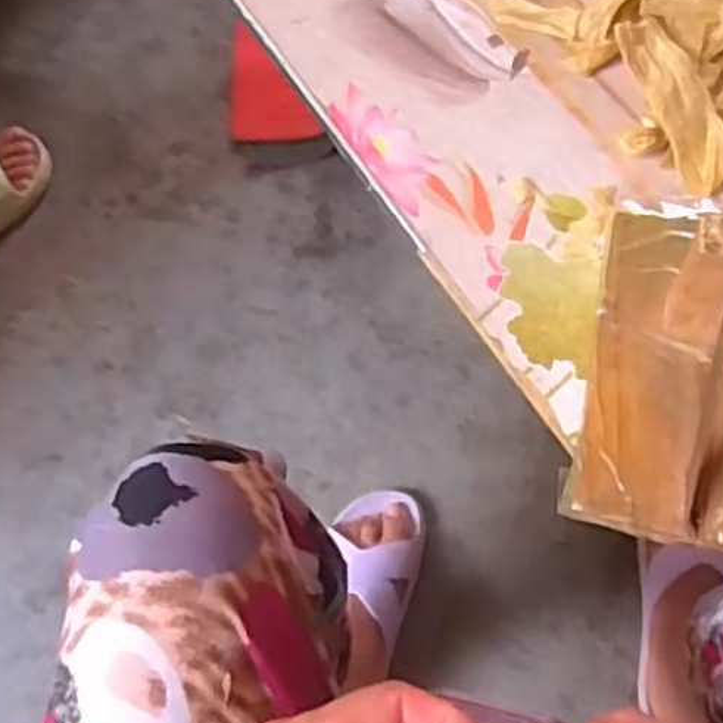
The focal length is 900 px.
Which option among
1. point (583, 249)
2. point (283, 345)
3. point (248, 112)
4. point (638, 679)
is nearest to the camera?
point (583, 249)

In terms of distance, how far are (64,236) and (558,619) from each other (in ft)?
2.066

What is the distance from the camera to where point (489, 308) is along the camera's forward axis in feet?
1.348

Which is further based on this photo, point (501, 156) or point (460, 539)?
point (460, 539)

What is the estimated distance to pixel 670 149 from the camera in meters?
0.421

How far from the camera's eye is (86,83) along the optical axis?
3.418 feet

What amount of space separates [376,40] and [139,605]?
0.297 metres

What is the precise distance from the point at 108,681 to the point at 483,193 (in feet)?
0.893

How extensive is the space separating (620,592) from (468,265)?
49.6 cm

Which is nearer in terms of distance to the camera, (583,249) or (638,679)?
(583,249)

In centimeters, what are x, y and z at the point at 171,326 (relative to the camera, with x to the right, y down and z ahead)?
(-19.5, -3.9, 94.6)

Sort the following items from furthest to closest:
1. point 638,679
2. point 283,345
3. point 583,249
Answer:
point 283,345, point 638,679, point 583,249

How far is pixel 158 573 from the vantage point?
41.4 centimetres

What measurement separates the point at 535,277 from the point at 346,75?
0.147m

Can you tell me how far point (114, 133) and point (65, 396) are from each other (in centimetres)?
30.3

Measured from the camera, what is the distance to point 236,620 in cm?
41.4

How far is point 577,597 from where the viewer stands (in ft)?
2.649

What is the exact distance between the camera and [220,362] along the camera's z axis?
922 millimetres

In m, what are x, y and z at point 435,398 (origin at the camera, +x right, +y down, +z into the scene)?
(0.075, 0.035, 0.917)

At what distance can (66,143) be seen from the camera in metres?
1.015

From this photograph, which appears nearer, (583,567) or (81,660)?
(81,660)

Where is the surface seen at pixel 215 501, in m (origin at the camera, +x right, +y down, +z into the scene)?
(-0.066, 0.063, 0.430)

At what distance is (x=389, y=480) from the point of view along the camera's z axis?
861 millimetres
